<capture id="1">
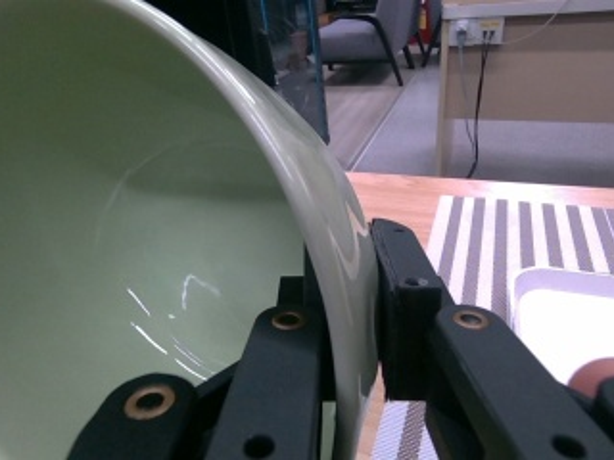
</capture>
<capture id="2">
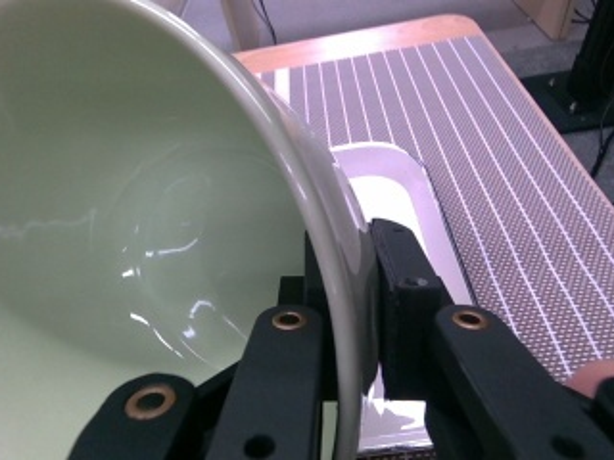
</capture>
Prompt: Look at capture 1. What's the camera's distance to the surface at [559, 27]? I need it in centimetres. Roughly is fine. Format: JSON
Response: {"estimate_cm": 125}

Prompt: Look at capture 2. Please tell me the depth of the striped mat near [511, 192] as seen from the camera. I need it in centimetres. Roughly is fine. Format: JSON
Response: {"estimate_cm": 21}

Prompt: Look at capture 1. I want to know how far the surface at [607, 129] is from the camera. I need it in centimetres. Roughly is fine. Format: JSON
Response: {"estimate_cm": 199}

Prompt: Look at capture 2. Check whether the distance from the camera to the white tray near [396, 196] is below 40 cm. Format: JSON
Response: {"estimate": true}

